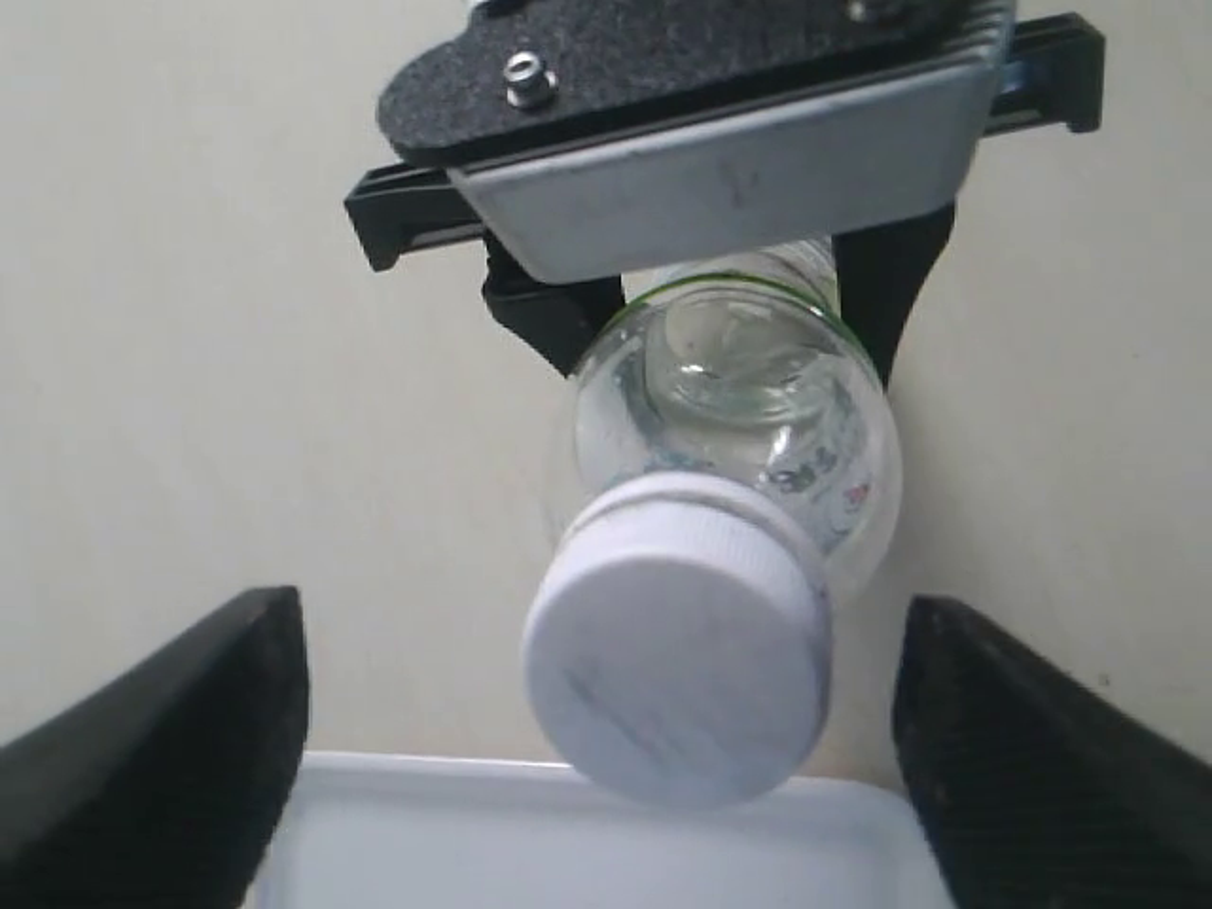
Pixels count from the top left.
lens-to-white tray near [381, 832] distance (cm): 38.2
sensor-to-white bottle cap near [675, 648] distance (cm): 10.4
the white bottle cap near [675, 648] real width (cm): 3.4
